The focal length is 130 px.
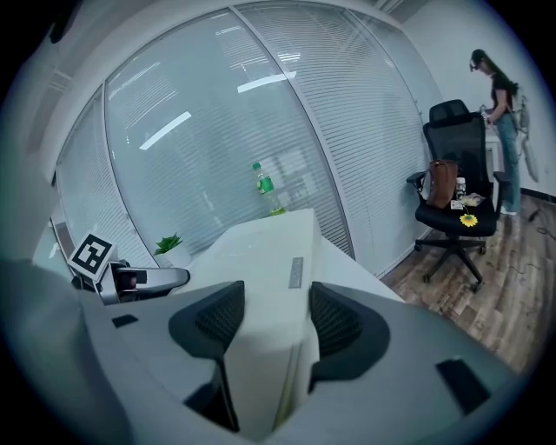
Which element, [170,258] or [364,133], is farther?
[364,133]

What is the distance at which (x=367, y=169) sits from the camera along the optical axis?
617 mm

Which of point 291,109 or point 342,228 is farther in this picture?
point 342,228

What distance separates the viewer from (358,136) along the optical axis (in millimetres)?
565

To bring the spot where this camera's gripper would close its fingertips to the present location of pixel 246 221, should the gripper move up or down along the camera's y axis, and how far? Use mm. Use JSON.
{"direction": "up", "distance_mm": 51}

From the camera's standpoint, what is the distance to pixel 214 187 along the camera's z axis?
0.554 meters

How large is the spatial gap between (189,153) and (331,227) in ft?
2.626

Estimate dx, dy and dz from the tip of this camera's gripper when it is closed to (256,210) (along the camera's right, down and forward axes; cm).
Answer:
(-9.5, -10.0, 50.4)

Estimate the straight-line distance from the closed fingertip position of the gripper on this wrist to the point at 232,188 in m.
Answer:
0.543

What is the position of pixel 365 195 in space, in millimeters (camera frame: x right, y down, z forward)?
(493, -140, 657)

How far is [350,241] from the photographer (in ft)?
2.279

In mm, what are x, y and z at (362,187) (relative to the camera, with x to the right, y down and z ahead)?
(467, -185, 641)

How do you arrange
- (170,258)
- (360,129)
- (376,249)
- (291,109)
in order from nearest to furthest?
1. (170,258)
2. (291,109)
3. (360,129)
4. (376,249)

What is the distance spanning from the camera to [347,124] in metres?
0.544

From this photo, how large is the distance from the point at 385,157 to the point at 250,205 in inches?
32.74

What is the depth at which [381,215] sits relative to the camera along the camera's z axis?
2.327ft

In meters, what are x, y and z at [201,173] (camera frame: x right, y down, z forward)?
(-0.352, -0.216, 0.528)

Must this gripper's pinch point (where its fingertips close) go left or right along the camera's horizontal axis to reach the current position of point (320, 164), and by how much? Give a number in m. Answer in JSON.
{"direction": "right", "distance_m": 0.210}

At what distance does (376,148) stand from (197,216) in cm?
103.5

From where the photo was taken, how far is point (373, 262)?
0.801m

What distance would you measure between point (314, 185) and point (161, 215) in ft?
2.590

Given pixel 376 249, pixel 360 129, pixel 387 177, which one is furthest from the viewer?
pixel 376 249

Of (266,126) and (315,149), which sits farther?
(315,149)

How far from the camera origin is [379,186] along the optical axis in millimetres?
655

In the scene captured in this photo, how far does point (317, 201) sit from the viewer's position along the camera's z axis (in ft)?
2.093

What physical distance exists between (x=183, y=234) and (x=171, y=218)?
0.331 ft

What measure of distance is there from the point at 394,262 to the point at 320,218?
827mm
